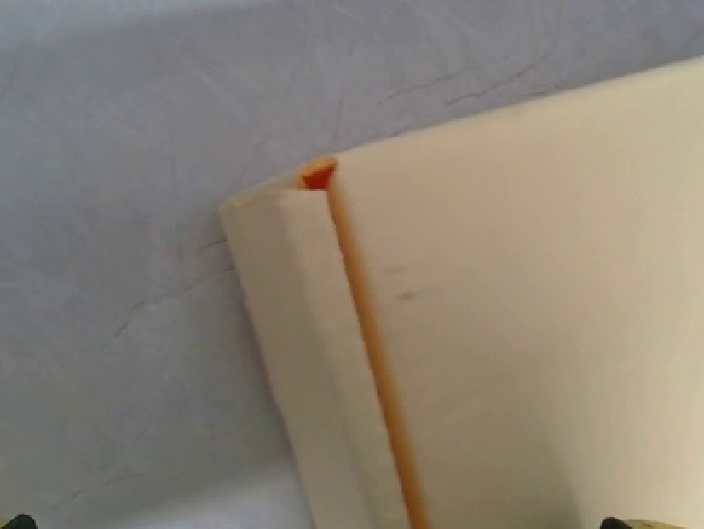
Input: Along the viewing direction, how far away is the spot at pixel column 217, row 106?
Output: Roughly 11.7 cm from the viewpoint.
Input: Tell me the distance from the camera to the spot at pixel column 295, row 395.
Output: 10.8 cm, roughly.
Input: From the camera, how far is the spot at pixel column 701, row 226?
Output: The spot at pixel column 701, row 226 sits about 10.5 cm away.
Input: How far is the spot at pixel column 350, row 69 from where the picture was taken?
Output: Close to 12.7 cm.
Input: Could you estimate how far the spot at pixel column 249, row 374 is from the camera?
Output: That's 11.9 cm.
